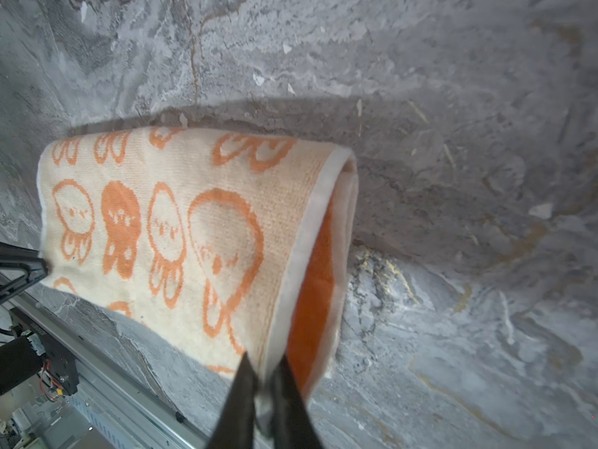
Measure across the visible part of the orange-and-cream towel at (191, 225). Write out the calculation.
Physical size ≈ 12.2 cm
Opposite edges: (178, 347), (203, 129)
Size in pixels = √((203 - 178)² + (347 - 129)²) = 219 px
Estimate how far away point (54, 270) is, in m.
0.221
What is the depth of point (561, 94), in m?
0.083
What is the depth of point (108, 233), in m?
0.186
